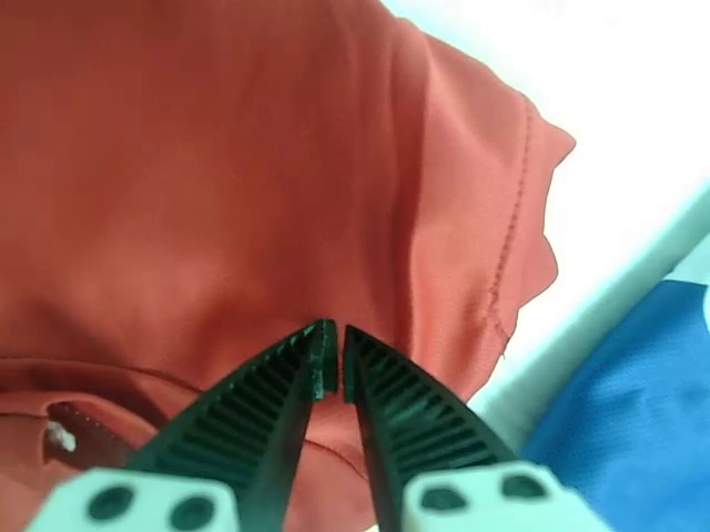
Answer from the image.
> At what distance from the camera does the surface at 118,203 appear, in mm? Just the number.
137
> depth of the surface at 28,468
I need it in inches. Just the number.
5.6
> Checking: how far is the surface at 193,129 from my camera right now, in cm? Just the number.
13.6
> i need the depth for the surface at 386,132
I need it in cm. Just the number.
13.6
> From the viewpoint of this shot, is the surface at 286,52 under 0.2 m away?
yes
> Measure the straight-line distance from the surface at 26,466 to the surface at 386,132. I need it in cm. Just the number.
13.9
